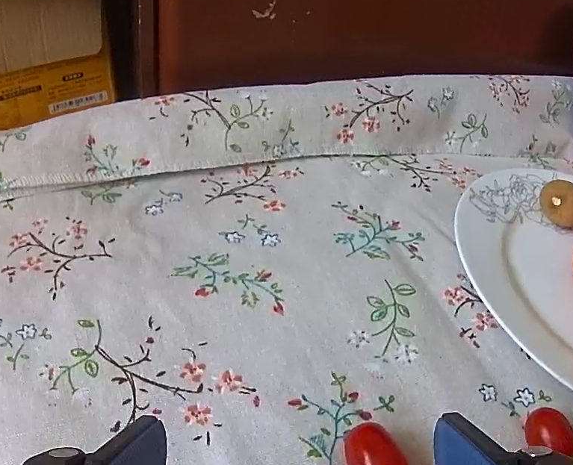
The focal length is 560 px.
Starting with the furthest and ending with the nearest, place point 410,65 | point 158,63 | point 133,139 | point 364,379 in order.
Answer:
point 410,65 → point 158,63 → point 133,139 → point 364,379

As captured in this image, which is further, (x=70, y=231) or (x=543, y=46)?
(x=543, y=46)

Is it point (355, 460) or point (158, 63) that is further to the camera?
point (158, 63)

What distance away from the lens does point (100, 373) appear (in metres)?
0.21

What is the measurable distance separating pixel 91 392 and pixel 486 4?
0.35 meters

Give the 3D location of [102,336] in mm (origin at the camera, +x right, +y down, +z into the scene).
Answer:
(-79, 43, 228)

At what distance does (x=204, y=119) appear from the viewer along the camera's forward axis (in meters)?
0.32

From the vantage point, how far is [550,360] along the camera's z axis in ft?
0.72

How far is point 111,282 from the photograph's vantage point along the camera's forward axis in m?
0.25

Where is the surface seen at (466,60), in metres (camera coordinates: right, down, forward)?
(0.132, -0.130, 0.386)

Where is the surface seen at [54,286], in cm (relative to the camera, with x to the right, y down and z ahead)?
(-11.0, 2.3, 24.6)

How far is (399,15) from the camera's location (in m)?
0.35

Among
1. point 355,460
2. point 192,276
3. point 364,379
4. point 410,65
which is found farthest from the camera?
point 410,65

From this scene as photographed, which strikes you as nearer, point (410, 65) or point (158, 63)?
point (158, 63)

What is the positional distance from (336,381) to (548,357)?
9.5 centimetres

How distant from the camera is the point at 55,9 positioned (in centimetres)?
38.6

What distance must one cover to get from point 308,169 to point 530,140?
0.588ft

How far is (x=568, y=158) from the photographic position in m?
0.40

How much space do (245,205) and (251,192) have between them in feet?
0.04

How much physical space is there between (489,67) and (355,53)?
11.5 centimetres

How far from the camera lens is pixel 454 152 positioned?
1.245ft

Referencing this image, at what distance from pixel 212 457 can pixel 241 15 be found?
9.88 inches

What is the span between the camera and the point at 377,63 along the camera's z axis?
1.209 ft
